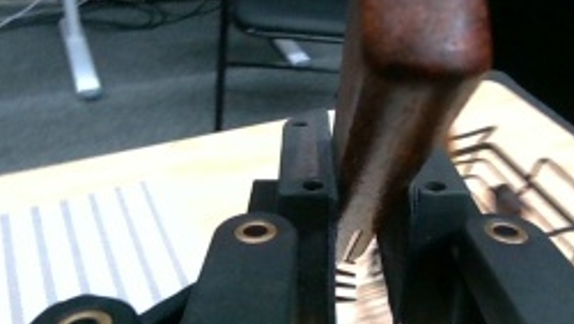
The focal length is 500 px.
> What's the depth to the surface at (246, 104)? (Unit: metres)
1.611 metres
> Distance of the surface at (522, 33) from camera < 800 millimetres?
no
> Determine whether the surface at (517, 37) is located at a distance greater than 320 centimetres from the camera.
no
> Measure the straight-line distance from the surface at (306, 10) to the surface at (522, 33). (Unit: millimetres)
675 millimetres
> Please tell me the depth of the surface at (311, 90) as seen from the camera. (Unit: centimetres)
172.1 centimetres
